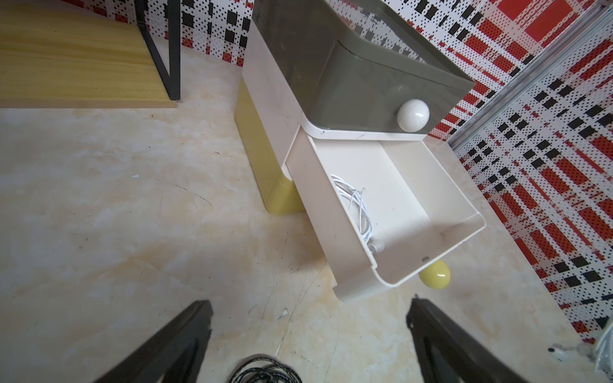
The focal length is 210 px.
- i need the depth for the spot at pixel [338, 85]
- Estimated at 16.4cm.
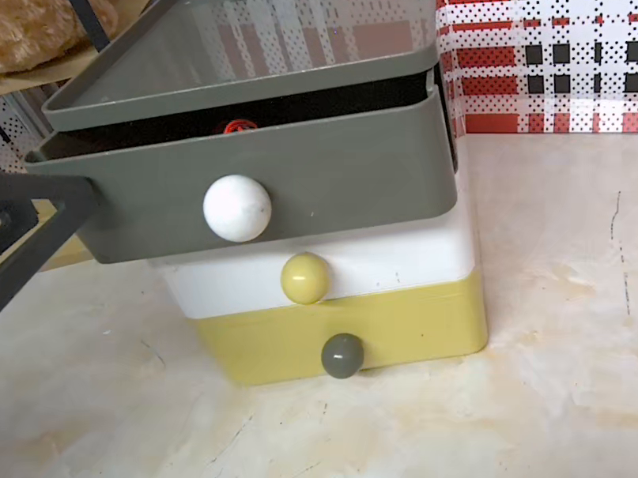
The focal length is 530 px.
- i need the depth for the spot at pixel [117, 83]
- Estimated at 34.5cm.
